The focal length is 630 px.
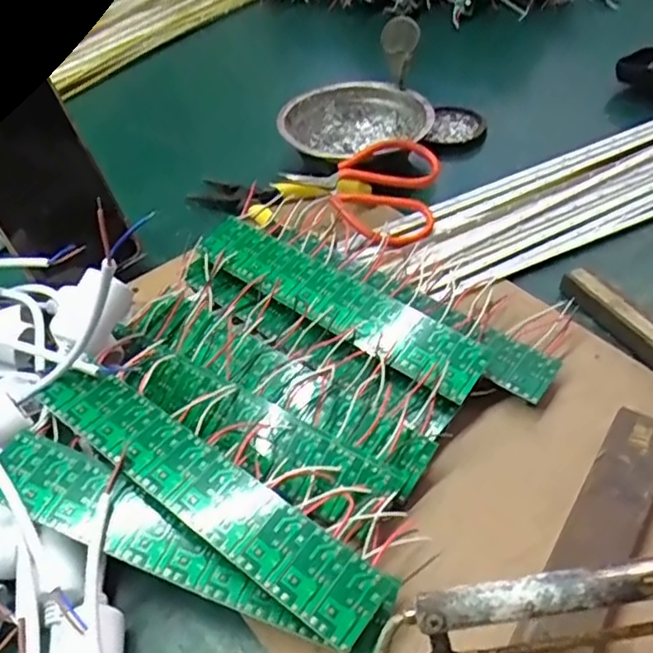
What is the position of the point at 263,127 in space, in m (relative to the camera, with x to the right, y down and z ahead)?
(-0.061, -0.192, 0.609)

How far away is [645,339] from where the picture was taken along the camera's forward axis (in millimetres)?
376

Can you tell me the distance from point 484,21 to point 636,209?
371 millimetres

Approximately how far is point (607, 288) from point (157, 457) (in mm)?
291

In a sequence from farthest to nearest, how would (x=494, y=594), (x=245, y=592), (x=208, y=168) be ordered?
(x=208, y=168) → (x=245, y=592) → (x=494, y=594)

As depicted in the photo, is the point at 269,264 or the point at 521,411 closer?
the point at 521,411

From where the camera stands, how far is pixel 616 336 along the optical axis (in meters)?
0.388

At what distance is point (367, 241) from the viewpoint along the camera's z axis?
44.6 cm

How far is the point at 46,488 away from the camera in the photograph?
1.010ft

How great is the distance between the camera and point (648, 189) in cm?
45.8

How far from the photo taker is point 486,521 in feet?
1.046

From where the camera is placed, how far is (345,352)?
14.92 inches

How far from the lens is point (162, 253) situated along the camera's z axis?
1.645 ft

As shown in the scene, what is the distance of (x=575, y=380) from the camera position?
370 millimetres

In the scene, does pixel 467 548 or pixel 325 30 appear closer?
pixel 467 548

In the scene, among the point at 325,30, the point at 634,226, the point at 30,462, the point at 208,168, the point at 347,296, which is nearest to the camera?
the point at 30,462

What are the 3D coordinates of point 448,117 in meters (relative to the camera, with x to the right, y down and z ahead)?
(0.109, -0.188, 0.566)

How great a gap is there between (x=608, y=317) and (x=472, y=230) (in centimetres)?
11.3

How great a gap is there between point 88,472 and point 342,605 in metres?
0.142

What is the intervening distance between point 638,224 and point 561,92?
1.069 feet

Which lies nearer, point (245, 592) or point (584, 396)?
point (245, 592)

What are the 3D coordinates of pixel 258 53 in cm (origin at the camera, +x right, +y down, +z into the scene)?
(-8.6, -34.4, 79.5)
